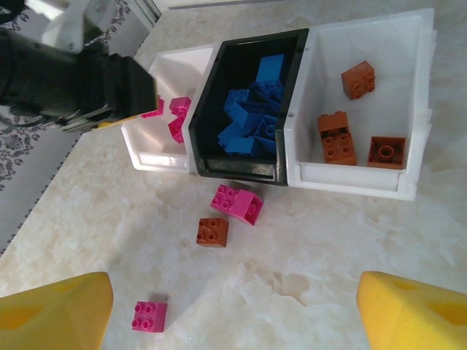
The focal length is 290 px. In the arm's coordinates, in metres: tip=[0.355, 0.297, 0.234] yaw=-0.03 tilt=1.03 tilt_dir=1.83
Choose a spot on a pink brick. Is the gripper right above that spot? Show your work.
Pink brick: at (149, 313)
Where the gripper would land: (336, 320)
Error right in the picture ≈ -0.200 m
Error up in the picture ≈ 0.011 m
Picture right, in the arm's axes = (cos(yaw), sin(yaw)) = (cos(-0.03), sin(-0.03)) = (1.000, -0.030)
Picture up, in the arm's axes = (-sin(yaw), cos(yaw)) = (0.030, 1.000)
Move = error right · picture right + error up · picture up = -0.200 · (1.000, -0.030) + 0.011 · (0.030, 1.000) = (-0.200, 0.017) m
Target = tip + move = (0.355, 0.297) + (-0.200, 0.017) = (0.155, 0.314) m
Distance to move = √((-0.200)² + 0.017²) = 0.201 m
Lined up (within 0.02 m)? 0.201 ≥ 0.02, so no
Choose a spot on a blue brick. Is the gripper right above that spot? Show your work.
Blue brick: at (244, 146)
Where the gripper would land: (336, 320)
Error right in the picture ≈ -0.063 m
Error up in the picture ≈ 0.182 m
Picture right, in the arm's axes = (cos(yaw), sin(yaw)) = (cos(-0.03), sin(-0.03)) = (1.000, -0.030)
Picture up, in the arm's axes = (-sin(yaw), cos(yaw)) = (0.030, 1.000)
Move = error right · picture right + error up · picture up = -0.063 · (1.000, -0.030) + 0.182 · (0.030, 1.000) = (-0.058, 0.184) m
Target = tip + move = (0.355, 0.297) + (-0.058, 0.184) = (0.297, 0.481) m
Distance to move = √((-0.058)² + 0.184²) = 0.193 m
Lined up (within 0.02 m)? 0.193 ≥ 0.02, so no
